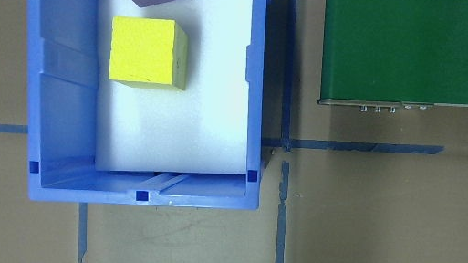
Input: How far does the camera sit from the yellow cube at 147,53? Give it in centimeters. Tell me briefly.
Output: The camera sees the yellow cube at 147,53 at a depth of 39.6 centimeters.
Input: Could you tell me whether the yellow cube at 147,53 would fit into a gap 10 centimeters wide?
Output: Yes.
